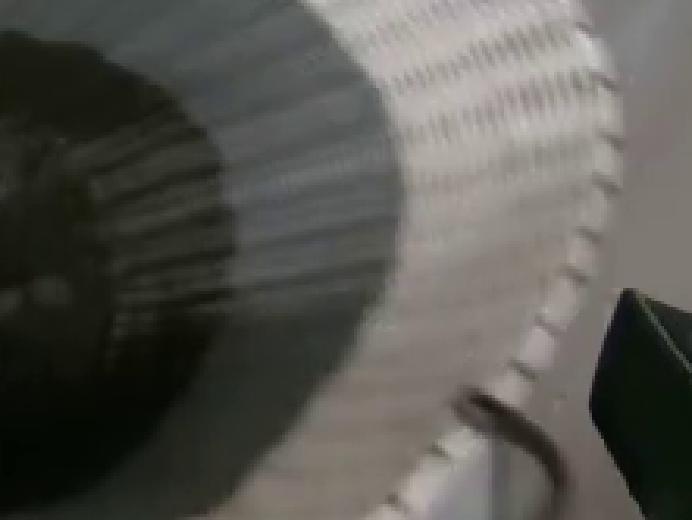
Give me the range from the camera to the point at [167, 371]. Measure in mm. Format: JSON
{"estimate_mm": 757}
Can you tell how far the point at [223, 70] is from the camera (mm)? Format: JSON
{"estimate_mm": 718}
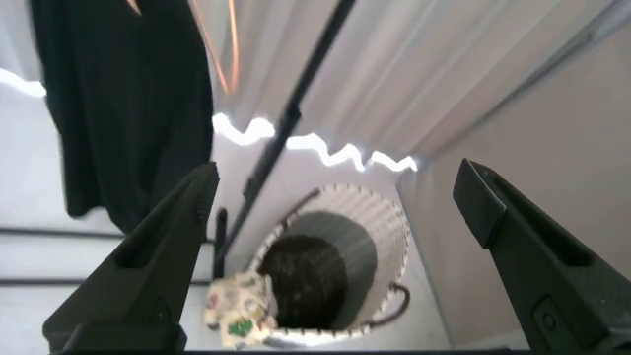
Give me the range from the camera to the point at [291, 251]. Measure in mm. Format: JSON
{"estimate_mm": 1121}
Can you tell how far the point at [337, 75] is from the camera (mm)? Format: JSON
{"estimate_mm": 1246}
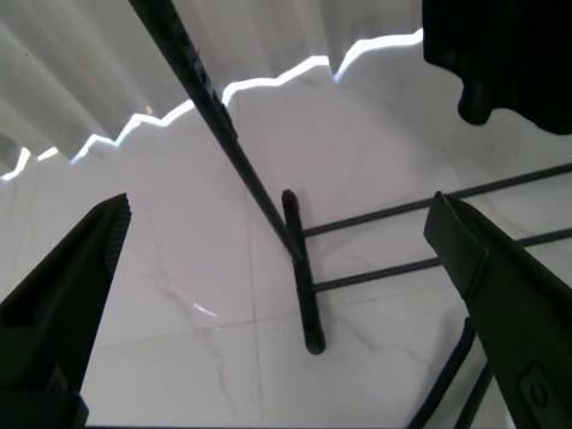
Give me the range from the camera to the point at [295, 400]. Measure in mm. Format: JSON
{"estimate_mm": 779}
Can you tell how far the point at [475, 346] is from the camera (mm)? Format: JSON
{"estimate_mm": 763}
